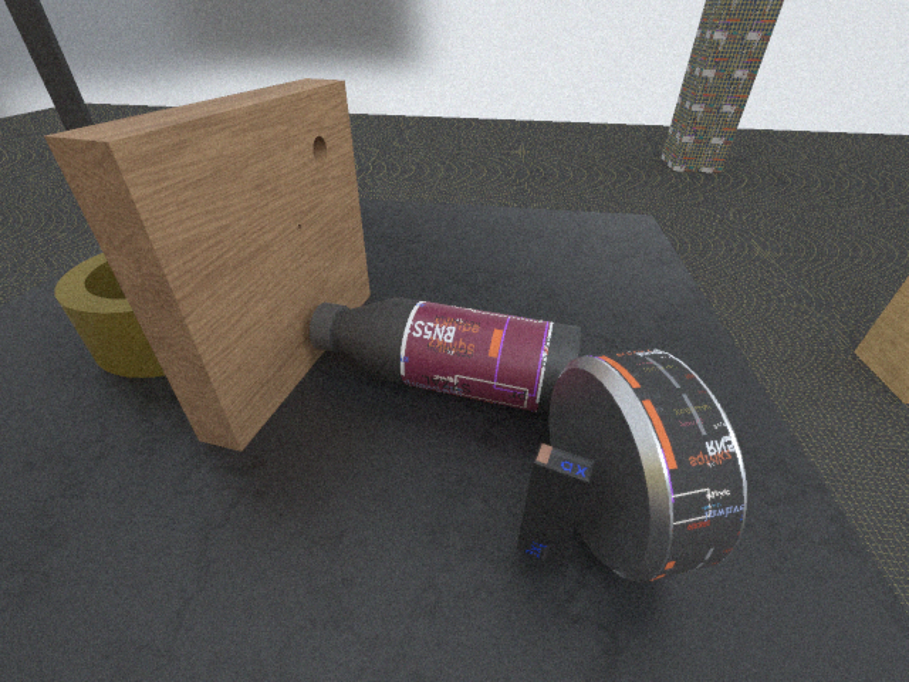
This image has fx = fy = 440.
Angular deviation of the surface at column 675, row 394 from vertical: 80°
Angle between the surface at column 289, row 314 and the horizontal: 90°
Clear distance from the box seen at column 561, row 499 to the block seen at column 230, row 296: 14.7 cm
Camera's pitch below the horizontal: 37°
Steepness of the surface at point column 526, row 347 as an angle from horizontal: 32°
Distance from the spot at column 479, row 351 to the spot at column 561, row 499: 9.1 cm
